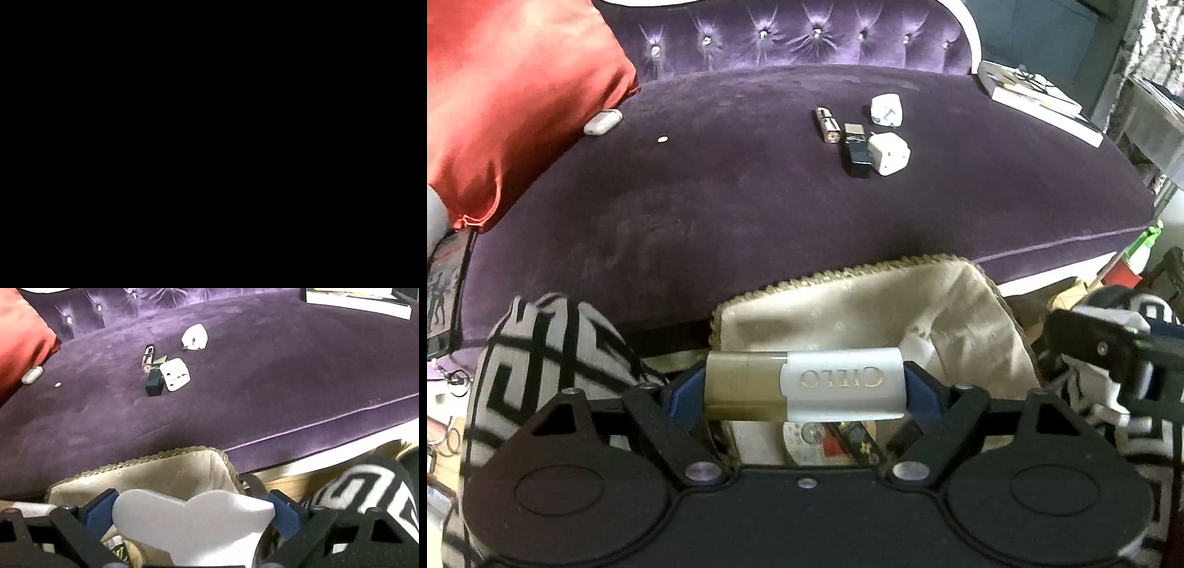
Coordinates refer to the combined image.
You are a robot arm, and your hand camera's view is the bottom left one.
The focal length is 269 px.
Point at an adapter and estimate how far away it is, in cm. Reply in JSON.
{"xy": [176, 375], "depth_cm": 36.2}
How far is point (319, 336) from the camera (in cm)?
41.9
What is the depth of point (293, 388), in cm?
34.4
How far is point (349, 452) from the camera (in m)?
0.393
